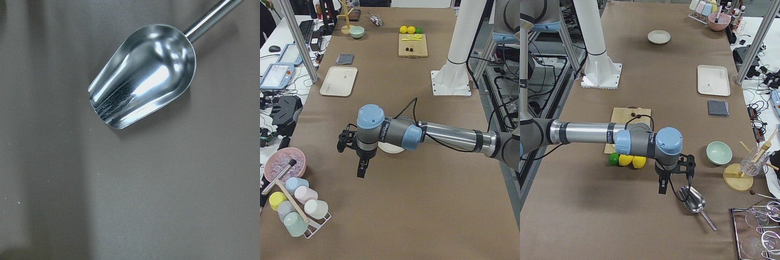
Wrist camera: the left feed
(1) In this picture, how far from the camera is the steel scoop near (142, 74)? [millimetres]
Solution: 327
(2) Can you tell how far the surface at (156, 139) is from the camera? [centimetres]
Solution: 35.2
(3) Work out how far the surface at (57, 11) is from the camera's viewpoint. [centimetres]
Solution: 34.6
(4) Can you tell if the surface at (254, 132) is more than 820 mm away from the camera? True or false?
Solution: False
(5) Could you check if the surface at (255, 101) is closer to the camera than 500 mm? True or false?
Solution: True
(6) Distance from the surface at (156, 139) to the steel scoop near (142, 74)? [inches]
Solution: 3.6
